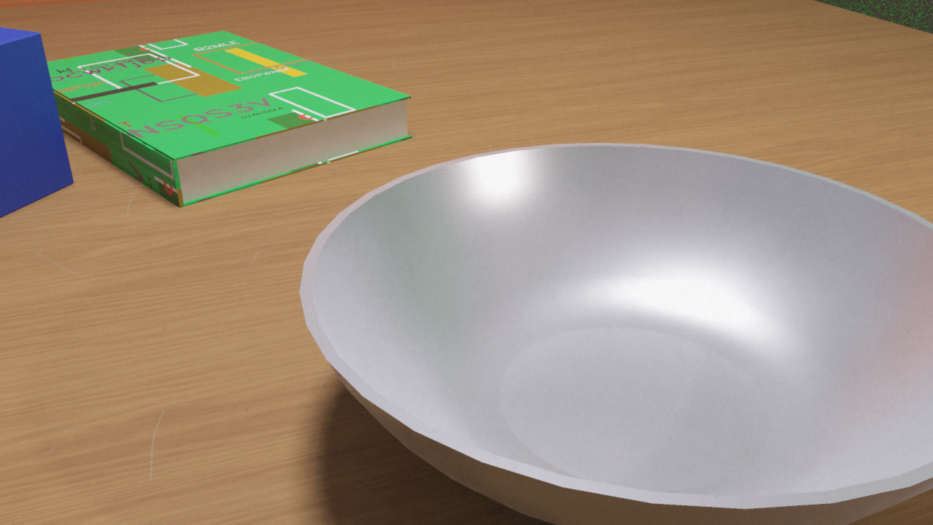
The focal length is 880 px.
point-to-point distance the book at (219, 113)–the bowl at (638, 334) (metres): 0.243
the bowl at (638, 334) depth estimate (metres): 0.285
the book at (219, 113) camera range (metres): 0.424
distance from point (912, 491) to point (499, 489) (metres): 0.077
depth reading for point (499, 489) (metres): 0.171
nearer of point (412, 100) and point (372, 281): point (372, 281)
